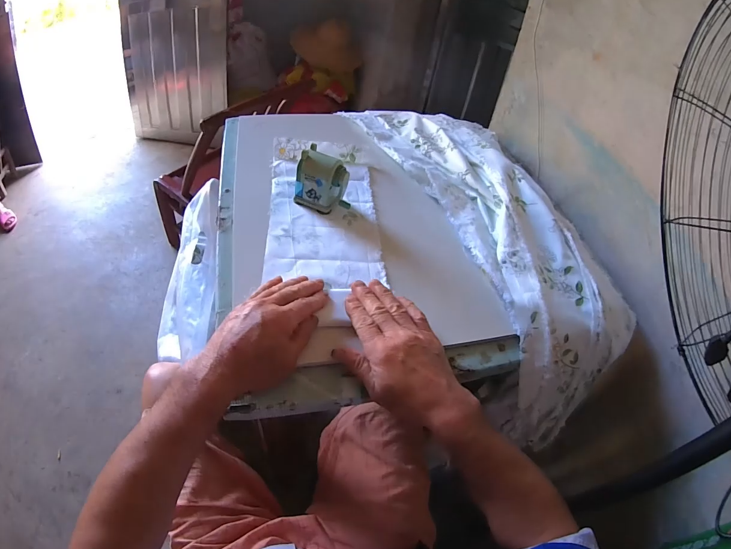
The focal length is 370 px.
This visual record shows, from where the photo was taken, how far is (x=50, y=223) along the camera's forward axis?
1158mm

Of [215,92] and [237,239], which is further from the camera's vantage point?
[215,92]

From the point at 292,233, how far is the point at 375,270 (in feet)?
0.406

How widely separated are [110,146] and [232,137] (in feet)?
5.113

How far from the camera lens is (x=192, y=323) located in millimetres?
484

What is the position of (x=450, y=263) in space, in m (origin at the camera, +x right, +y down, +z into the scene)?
(0.119, -0.016, 0.508)

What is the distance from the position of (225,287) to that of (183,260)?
200 millimetres

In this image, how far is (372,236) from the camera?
51.2cm

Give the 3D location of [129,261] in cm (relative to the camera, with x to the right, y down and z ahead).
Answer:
(-86.3, -5.9, 116.1)

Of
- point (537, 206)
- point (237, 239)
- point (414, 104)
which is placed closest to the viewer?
point (237, 239)

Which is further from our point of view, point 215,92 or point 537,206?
point 215,92

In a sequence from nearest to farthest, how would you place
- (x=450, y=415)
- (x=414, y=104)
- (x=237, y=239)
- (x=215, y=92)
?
(x=450, y=415), (x=237, y=239), (x=215, y=92), (x=414, y=104)

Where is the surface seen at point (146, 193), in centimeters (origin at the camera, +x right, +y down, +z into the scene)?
(-97.2, -37.7, 142.0)

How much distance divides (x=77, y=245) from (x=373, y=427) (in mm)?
1348

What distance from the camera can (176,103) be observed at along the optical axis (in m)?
1.507

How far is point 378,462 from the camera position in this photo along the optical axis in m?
0.504

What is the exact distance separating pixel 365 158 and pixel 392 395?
17.55 inches

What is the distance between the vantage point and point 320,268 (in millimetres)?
458

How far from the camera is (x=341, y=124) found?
73.1cm

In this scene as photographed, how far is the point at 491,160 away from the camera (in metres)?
0.615

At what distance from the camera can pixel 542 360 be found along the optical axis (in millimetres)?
429

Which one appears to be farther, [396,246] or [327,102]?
[327,102]

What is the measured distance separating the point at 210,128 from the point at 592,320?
86.1cm
